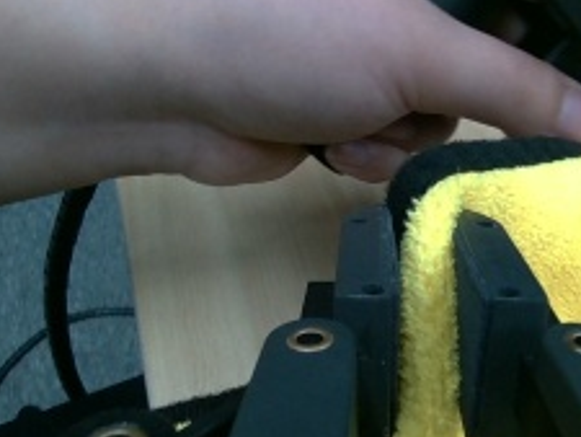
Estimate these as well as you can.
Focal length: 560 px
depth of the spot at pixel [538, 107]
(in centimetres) Approx. 15.5 centimetres.
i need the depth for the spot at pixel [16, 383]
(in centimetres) Approx. 94.9 centimetres.
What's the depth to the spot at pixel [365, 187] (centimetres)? Approx. 27.0 centimetres.
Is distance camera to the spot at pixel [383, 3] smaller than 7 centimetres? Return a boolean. False
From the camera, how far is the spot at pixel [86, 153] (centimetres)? Approx. 17.2 centimetres.
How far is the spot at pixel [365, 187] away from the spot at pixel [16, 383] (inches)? Approx. 34.2 inches.
